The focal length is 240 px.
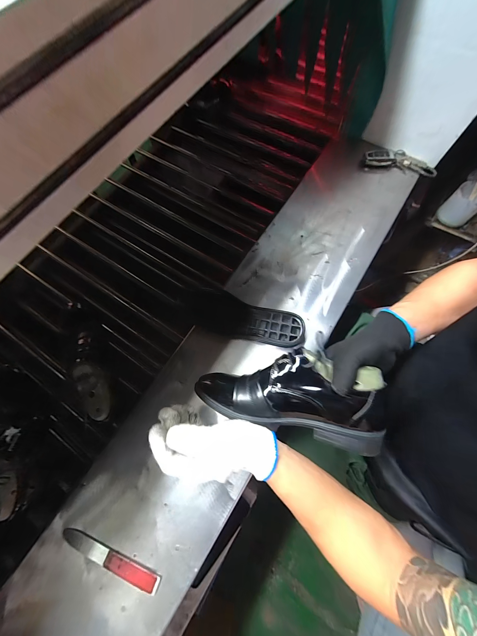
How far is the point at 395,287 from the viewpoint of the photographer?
44.24 inches

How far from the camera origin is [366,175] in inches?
22.72

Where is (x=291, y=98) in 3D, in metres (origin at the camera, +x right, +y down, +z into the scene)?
(0.161, -0.669, 0.718)

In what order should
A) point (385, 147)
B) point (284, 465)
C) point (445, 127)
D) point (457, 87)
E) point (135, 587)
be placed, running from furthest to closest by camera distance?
point (385, 147), point (445, 127), point (457, 87), point (135, 587), point (284, 465)

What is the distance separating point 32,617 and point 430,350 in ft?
2.292

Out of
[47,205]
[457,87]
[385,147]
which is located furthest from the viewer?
[385,147]

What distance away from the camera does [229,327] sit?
45.2 centimetres

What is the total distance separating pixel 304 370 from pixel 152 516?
1.094ft

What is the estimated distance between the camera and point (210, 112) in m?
0.706

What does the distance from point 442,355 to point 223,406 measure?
0.317 meters

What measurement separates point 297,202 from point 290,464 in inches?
20.63

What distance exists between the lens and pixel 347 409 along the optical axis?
0.963 ft

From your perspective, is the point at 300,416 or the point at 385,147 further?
the point at 385,147

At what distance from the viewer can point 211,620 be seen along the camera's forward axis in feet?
2.662

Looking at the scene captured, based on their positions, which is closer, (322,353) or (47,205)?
(47,205)

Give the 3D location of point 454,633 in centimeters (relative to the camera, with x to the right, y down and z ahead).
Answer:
(17.5, 25.6, 19.1)

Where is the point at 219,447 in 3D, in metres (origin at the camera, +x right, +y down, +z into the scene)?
(-0.023, 0.158, 0.288)

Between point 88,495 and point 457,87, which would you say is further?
point 457,87

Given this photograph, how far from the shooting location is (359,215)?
538mm

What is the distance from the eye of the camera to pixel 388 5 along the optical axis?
1.384 ft

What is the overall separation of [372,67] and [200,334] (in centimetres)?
75.7

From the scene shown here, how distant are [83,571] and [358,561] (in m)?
0.390

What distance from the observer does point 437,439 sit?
0.289 meters
